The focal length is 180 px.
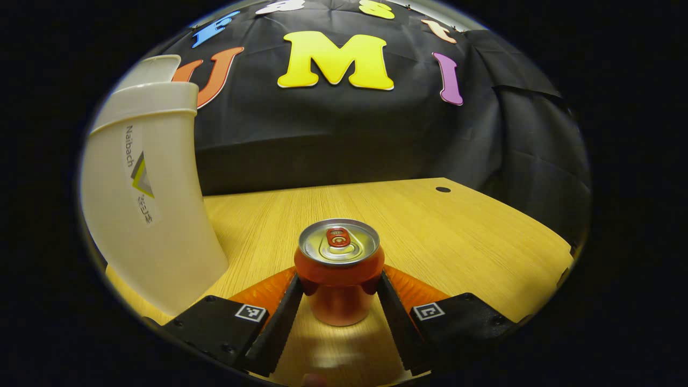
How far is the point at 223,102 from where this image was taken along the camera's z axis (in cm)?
33.0

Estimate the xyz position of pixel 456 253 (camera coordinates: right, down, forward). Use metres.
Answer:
(0.185, 0.102, 0.223)

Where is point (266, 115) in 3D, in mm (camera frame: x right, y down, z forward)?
(-210, -258, 383)

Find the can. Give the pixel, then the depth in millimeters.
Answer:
(338, 269), 93 millimeters

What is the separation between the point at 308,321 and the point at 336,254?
0.116 meters

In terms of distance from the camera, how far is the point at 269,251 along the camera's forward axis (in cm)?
25.6

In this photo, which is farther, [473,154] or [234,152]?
[473,154]

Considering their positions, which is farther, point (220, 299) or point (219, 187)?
point (219, 187)

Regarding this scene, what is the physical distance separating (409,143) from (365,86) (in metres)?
0.253

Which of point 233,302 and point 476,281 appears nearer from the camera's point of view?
point 233,302

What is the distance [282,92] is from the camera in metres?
0.363

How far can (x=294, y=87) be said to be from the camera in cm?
36.0

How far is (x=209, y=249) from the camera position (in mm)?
173

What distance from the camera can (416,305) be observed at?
0.075 m

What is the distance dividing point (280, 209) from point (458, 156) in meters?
0.707

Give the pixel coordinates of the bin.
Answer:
[148, 199]

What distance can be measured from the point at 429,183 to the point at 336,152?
350 millimetres

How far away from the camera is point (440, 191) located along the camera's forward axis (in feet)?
1.623

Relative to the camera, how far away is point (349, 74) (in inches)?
14.49
